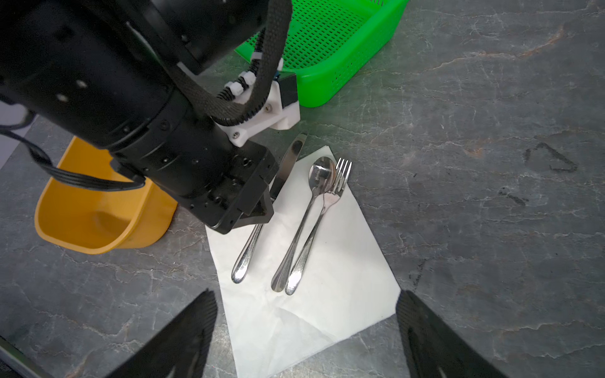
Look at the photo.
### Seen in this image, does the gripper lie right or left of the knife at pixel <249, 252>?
right

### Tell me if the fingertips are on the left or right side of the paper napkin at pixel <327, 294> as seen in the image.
left

